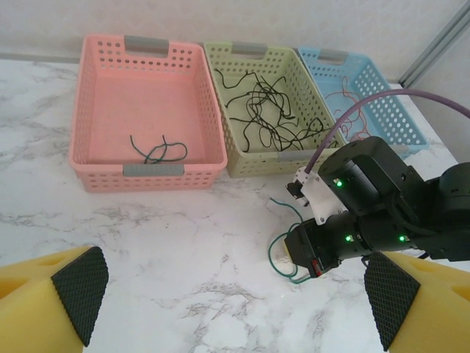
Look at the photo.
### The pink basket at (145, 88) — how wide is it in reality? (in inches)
In reality, the pink basket at (145, 88) is 8 inches wide.

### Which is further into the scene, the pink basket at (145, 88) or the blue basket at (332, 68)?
Between the pink basket at (145, 88) and the blue basket at (332, 68), the greater distance from the camera belongs to the blue basket.

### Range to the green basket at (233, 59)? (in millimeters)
The range from the camera to the green basket at (233, 59) is 608 millimeters.

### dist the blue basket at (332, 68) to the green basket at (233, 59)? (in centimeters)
Straight-line distance, the blue basket at (332, 68) to the green basket at (233, 59): 26 centimeters.

